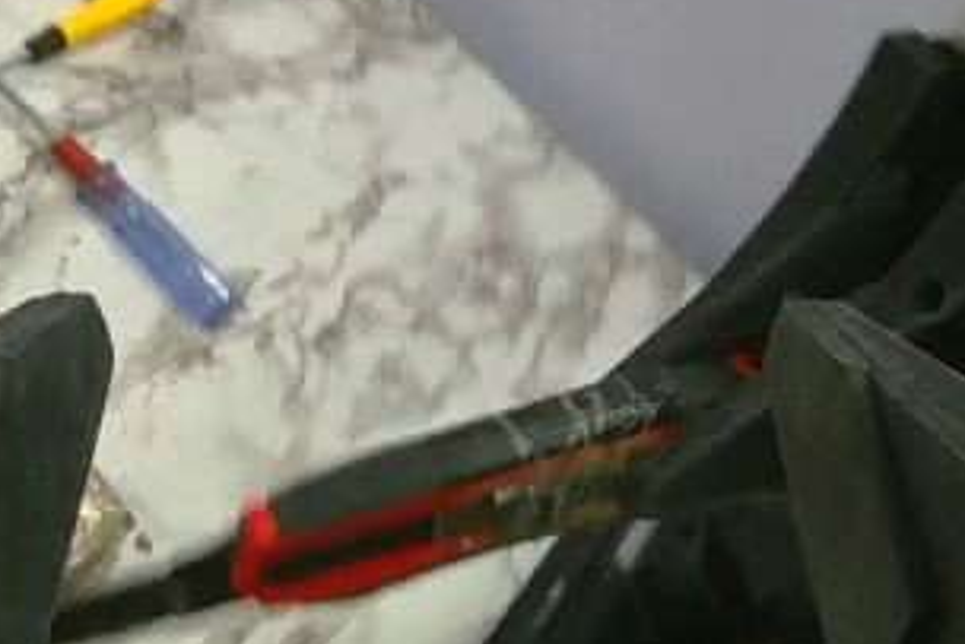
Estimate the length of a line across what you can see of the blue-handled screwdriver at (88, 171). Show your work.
Actual size ≈ 17.2 cm
Edge pixels: (0, 76), (225, 318)
Size in pixels = sqrt((225 - 0)^2 + (318 - 76)^2) = 330 px
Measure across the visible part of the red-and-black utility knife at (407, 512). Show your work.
Actual size ≈ 2.8 cm
Edge pixels: (387, 449), (425, 570)
Size in pixels = sqrt((425 - 387)^2 + (570 - 449)^2) = 127 px
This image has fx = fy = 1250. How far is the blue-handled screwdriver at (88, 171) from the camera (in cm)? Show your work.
Depth = focal length * actual size / size in pixels = 1250 * 17.2 / 330 = 65.2 cm
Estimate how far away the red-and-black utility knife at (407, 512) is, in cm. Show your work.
Depth = focal length * actual size / size in pixels = 1250 * 2.8 / 127 = 27.6 cm
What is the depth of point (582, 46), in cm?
88.1
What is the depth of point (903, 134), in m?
0.29
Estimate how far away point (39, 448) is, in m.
0.13
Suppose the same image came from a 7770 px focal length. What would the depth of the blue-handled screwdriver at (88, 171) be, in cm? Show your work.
Depth = focal length * actual size / size in pixels = 7770 * 17.2 / 330 = 405.0 cm
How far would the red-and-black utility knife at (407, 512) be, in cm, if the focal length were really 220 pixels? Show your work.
Depth = focal length * actual size / size in pixels = 220 * 2.8 / 127 = 4.9 cm
